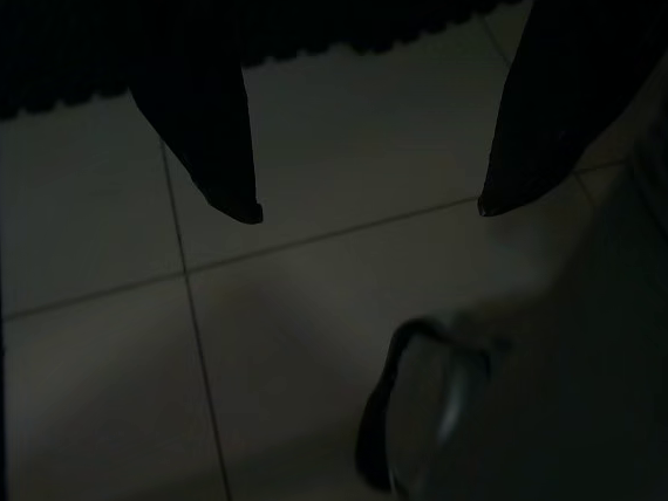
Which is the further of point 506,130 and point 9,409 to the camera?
point 9,409

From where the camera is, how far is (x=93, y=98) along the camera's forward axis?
68.8 centimetres

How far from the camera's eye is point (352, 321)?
571 millimetres

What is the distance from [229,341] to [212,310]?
45 millimetres

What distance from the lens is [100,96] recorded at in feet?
2.28

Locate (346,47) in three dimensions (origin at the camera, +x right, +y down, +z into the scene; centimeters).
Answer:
(1.9, -30.8, 71.4)

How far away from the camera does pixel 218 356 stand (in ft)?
1.83

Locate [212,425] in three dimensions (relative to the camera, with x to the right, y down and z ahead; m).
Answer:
(-0.142, 0.205, 0.532)

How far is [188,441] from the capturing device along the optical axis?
0.53 m

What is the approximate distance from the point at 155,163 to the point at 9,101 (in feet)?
0.80

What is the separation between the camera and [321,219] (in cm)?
61.9

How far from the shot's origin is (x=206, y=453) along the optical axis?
52.0 centimetres

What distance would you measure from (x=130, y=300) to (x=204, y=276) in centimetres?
9.7

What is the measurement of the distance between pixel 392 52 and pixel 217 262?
414 mm

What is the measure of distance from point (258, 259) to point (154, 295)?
5.54 inches

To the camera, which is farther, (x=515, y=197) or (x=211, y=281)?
(x=211, y=281)

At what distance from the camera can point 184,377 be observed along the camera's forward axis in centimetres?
55.4

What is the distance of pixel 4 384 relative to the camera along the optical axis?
54.3 centimetres

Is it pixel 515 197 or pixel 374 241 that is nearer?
pixel 515 197

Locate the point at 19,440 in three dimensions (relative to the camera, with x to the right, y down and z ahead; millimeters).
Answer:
(-361, 219, 518)

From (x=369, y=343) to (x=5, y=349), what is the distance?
0.45m
